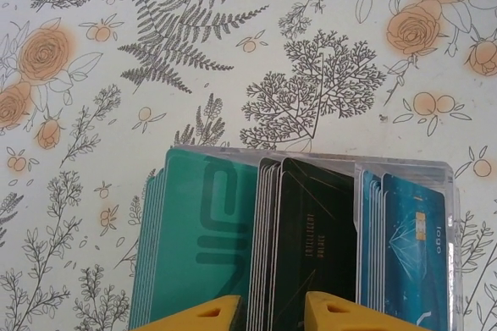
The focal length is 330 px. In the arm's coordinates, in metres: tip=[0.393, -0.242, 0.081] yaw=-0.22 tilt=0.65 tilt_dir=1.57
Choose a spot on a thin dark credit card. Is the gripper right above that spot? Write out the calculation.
Thin dark credit card: at (317, 228)
Spot straight below the gripper: (280, 304)
Error right in the picture: about 0.011 m
Error up in the picture: about 0.024 m
Picture right, in the arm's axes = (cos(yaw), sin(yaw)) = (cos(-0.22), sin(-0.22)) = (0.976, -0.218)
Picture up, in the arm's axes = (-sin(yaw), cos(yaw)) = (0.218, 0.976)
Move = error right * picture right + error up * picture up = 0.011 * (0.976, -0.218) + 0.024 * (0.218, 0.976) = (0.016, 0.021) m
Target = tip + move = (0.393, -0.242) + (0.016, 0.021) = (0.409, -0.221) m
Distance to move = sqrt(0.016^2 + 0.021^2) = 0.026 m
Lined up (within 0.02 m)? 0.026 >= 0.02, so no
